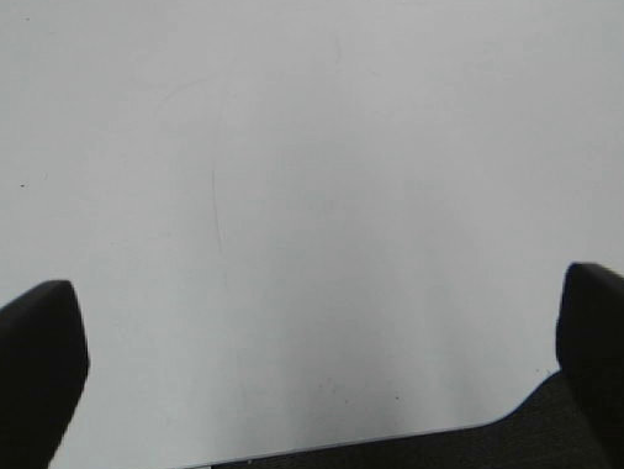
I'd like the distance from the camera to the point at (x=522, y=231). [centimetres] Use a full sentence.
From the viewpoint of this photo, the point at (x=522, y=231) is 37.5 cm away.
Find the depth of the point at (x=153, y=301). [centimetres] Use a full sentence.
In this image, the depth of the point at (x=153, y=301) is roughly 35.3 cm.
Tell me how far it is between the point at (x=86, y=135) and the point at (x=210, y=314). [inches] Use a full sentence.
In the real scene, the point at (x=86, y=135) and the point at (x=210, y=314) are separated by 5.7 in, point to point.
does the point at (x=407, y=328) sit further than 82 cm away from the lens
no
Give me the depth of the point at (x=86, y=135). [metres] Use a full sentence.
In camera coordinates, the point at (x=86, y=135) has a depth of 0.392 m.
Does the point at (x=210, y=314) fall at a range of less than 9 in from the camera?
no
